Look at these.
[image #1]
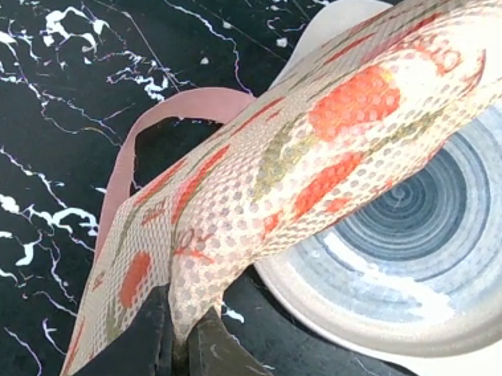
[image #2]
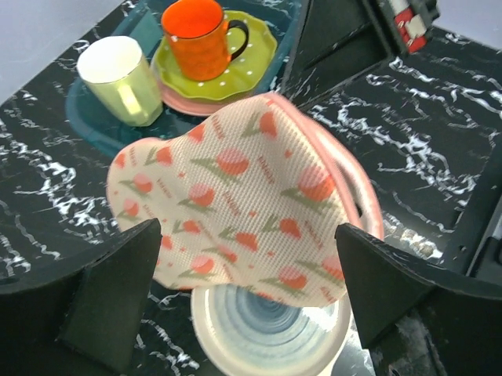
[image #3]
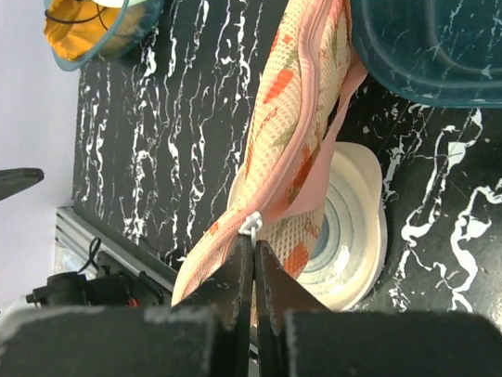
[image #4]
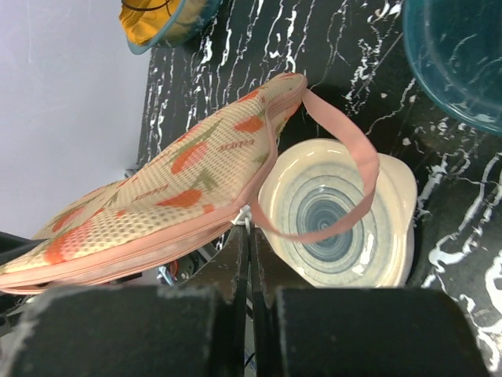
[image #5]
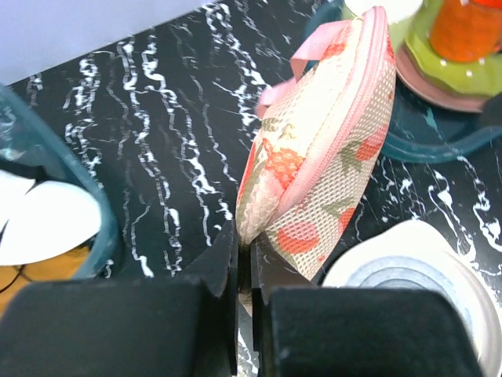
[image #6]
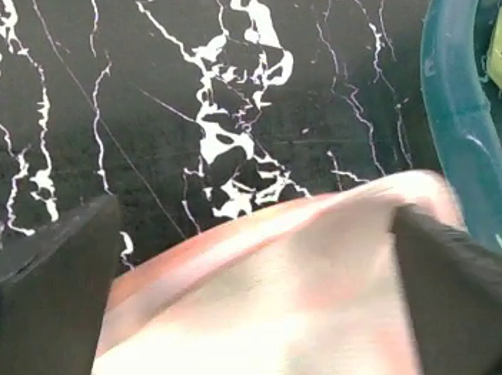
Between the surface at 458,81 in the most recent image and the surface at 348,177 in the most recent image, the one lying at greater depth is the surface at 348,177 in the most recent image.
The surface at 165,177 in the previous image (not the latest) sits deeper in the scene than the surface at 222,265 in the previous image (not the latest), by 34.4 centimeters.
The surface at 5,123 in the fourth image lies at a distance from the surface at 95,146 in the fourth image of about 17.4 centimeters.
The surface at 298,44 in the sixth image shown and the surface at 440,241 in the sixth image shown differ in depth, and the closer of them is the surface at 440,241 in the sixth image shown.
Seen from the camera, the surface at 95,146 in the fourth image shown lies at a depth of 73.8 centimeters.
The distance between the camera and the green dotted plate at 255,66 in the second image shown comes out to 49.0 centimeters.
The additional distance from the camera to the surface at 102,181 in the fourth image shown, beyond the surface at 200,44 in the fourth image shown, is 27.4 centimeters.
